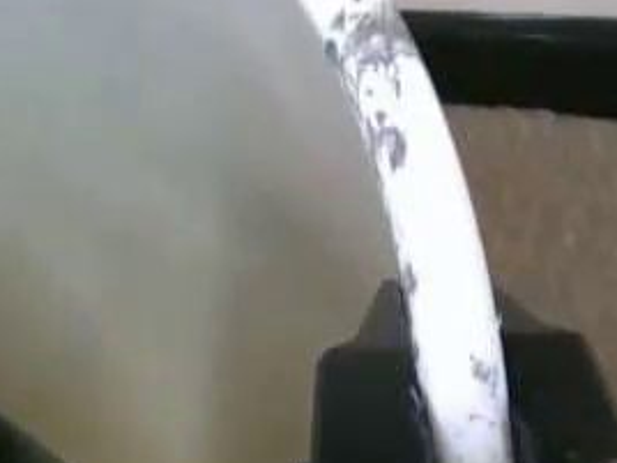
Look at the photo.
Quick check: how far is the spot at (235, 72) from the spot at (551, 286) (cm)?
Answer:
It comes to 24.8cm.
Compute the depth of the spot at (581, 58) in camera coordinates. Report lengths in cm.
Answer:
Looks like 36.5cm.
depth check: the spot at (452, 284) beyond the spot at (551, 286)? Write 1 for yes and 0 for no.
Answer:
0
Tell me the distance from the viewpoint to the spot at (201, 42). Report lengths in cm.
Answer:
It's about 17.2cm away.
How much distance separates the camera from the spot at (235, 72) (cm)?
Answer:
Looks like 16.9cm.
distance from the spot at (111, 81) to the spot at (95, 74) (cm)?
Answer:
Around 0.5cm, point to point.
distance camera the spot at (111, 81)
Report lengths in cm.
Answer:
I'd say 19.5cm.
